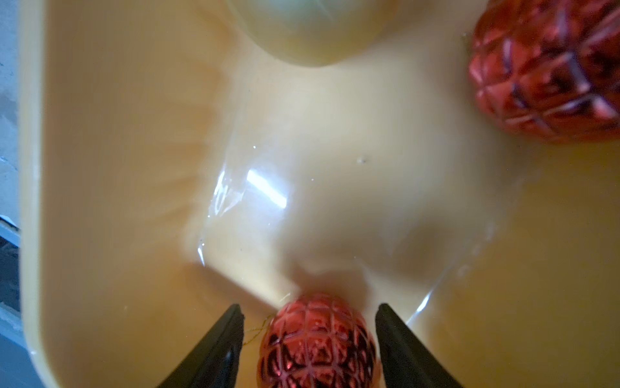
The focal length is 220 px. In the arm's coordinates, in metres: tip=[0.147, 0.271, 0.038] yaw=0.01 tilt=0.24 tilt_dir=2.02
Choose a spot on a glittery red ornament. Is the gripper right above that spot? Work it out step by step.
Glittery red ornament: pixel (317, 348)
Going straight down, the gripper lands at: (310, 317)
Error right in the image ≈ 0.004 m
Error up in the image ≈ -0.005 m
Image right, in the arm's axes = (cos(yaw), sin(yaw)) = (cos(0.01), sin(0.01)) = (1.000, 0.010)
Image up, in the arm's axes = (-sin(yaw), cos(yaw)) = (-0.010, 1.000)
Move = error right * image right + error up * image up = 0.004 * (1.000, 0.010) + (-0.005) * (-0.010, 1.000) = (0.004, -0.005) m
Target = tip + move = (0.147, 0.271) + (0.004, -0.005) = (0.151, 0.266) m
Length of the move = sqrt(0.004^2 + (-0.005)^2) = 0.006 m
Lined up (within 0.02 m)? 0.006 < 0.02, so yes
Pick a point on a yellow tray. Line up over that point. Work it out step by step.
Yellow tray: pixel (461, 222)
Going straight down, the gripper lands at: (310, 317)
Error right in the image ≈ 0.069 m
Error up in the image ≈ 0.035 m
Image right, in the arm's axes = (cos(yaw), sin(yaw)) = (cos(0.01), sin(0.01)) = (1.000, 0.010)
Image up, in the arm's axes = (-sin(yaw), cos(yaw)) = (-0.010, 1.000)
Move = error right * image right + error up * image up = 0.069 * (1.000, 0.010) + 0.035 * (-0.010, 1.000) = (0.069, 0.036) m
Target = tip + move = (0.147, 0.271) + (0.069, 0.036) = (0.216, 0.307) m
Length of the move = sqrt(0.069^2 + 0.036^2) = 0.078 m
Lined up to begin with (within 0.02 m)? 0.078 >= 0.02, so no
